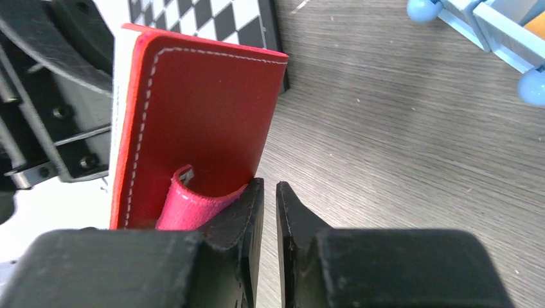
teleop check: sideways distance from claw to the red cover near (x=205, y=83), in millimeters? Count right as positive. -19
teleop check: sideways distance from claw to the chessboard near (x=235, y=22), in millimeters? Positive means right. -39
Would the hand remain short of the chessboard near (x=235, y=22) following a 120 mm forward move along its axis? Yep
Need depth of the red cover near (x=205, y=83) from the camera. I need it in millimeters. 90
